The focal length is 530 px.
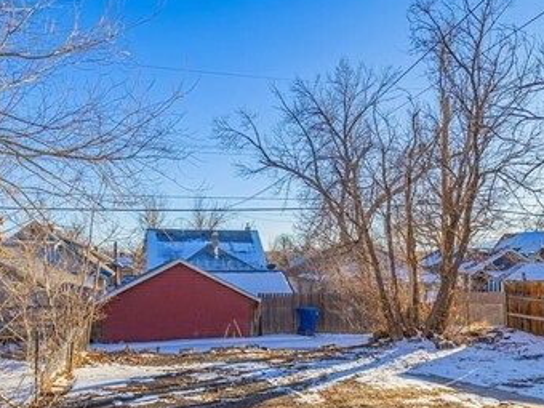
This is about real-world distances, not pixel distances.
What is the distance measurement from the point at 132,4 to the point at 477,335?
1215 cm

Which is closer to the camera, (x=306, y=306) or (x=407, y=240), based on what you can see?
(x=407, y=240)

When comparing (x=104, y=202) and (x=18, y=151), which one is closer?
(x=18, y=151)

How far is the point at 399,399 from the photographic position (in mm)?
6304

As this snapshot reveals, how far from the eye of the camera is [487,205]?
39.5 feet

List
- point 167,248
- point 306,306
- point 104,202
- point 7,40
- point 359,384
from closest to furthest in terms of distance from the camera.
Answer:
1. point 7,40
2. point 104,202
3. point 359,384
4. point 306,306
5. point 167,248

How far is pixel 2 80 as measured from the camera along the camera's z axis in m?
2.51

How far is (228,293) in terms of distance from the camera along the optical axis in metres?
21.0

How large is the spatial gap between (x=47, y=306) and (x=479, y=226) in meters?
9.27

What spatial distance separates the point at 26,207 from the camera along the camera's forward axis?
9.19 feet

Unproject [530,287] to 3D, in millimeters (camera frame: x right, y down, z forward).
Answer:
(6733, 2170, 13333)

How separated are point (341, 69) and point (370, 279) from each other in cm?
547

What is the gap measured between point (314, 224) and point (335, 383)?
26.0 ft

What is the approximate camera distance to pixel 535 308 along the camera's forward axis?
42.6 ft

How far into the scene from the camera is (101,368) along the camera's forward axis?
33.2 feet

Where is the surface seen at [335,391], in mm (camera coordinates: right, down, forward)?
(852, 2516, 6902)

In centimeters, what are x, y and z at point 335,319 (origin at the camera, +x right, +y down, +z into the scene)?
(259, 471, 2122)

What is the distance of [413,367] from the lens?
8.82 metres

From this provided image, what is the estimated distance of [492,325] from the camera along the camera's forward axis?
15.3m

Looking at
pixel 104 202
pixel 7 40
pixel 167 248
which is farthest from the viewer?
pixel 167 248

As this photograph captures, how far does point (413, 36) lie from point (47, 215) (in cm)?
1113

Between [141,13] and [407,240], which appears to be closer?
[141,13]

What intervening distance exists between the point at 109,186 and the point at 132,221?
1.96 m
